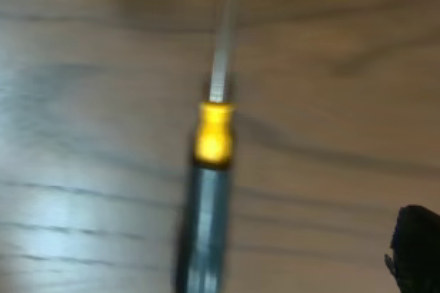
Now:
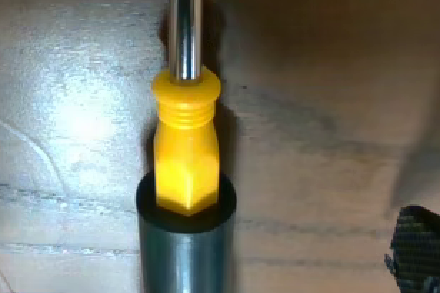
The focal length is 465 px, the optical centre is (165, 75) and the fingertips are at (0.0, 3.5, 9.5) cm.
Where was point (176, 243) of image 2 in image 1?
[207, 176]
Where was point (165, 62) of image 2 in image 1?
[202, 97]
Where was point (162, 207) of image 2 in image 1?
[200, 160]
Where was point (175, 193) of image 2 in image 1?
[208, 153]
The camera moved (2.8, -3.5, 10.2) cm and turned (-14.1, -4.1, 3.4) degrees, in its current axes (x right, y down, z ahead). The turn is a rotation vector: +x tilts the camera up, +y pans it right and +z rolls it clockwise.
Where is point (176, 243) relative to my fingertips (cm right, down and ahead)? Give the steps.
Match in image 1: (207, 176)
Lens distortion: small
Corrected for the turn = (207, 176) rotated by (14.1, 4.1, -3.4) degrees = (242, 57)
Parallax in y = 57 - 243 = -186 px
Pixels from centre = 57 - 75 = -18 px
Depth = (focal length * move down - pixels from centre * move ahead) / parallax = (465 * (-3.5) - (-18) * 10.2) / (-186) = (-1627.5 - (-183.6)) / (-186) = -1443.9 / (-186) = 7.8 cm
Right of the camera = (x - centre x) * depth / focal length = (176 - 165) * 7.8 / 465 = 0.2 cm
Down from the camera = (y - centre y) * depth / focal length = (243 - 75) * 7.8 / 465 = 2.8 cm
Offset = (right, down, depth) - fingertips = (0.2, 2.8, 7.8) - (0.0, 3.5, 9.5) = (0.2, -0.7, -1.7) cm
If I closed now, would that point be between the fingertips? maybe
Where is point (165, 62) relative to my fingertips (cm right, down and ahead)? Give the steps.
Match in image 1: (202, 97)
Lens distortion: small
Corrected for the turn = (202, 97) rotated by (14.1, 4.1, -3.4) degrees = (235, -22)
Parallax in y = -22 - 62 = -84 px
Pixels from centre = -22 - 75 = -97 px
Depth = (focal length * move down - pixels from centre * move ahead) / parallax = (465 * (-3.5) - (-97) * 10.2) / (-84) = (-1627.5 - (-989.4)) / (-84) = -638.1 / (-84) = 7.6 cm
Right of the camera = (x - centre x) * depth / focal length = (165 - 165) * 7.6 / 465 = 0.0 cm
Down from the camera = (y - centre y) * depth / focal length = (62 - 75) * 7.6 / 465 = -0.2 cm
Offset = (right, down, depth) - fingertips = (0.0, -0.2, 7.6) - (0.0, 3.5, 9.5) = (0.0, -3.7, -1.9) cm
If I closed now, would that point be between the fingertips? no
